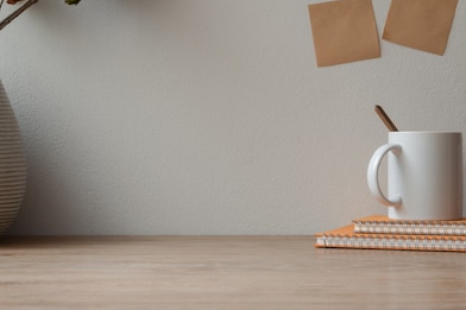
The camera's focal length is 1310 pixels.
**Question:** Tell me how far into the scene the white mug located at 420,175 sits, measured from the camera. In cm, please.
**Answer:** Close to 139 cm.

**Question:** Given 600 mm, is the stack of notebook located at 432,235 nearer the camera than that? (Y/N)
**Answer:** N

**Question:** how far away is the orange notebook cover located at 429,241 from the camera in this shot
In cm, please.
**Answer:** Close to 136 cm.

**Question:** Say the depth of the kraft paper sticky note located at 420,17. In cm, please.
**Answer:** It's 150 cm away.

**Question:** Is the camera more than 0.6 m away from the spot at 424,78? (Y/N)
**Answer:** Y

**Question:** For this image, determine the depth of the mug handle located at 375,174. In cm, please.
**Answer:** I'd estimate 138 cm.

